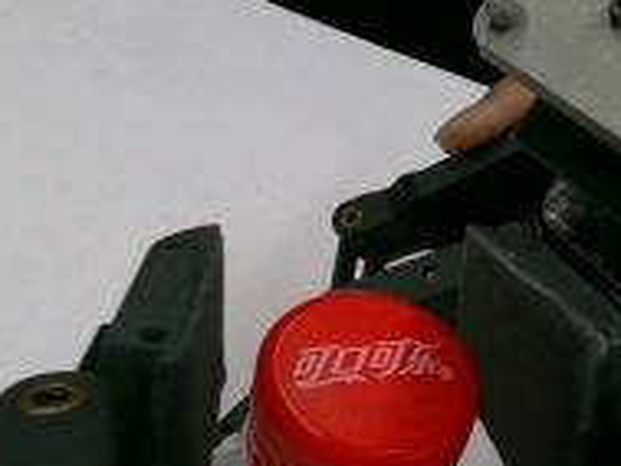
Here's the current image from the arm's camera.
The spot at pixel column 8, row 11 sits 486mm from the camera.
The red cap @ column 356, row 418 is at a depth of 98mm.
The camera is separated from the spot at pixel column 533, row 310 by 86mm.
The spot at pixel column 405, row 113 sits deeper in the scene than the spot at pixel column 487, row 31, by 380mm.
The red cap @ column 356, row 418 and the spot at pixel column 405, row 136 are 387mm apart.
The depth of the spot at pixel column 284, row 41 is 521mm.
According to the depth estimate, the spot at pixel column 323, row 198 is 414mm from the camera.
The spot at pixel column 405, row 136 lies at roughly 470mm from the camera.
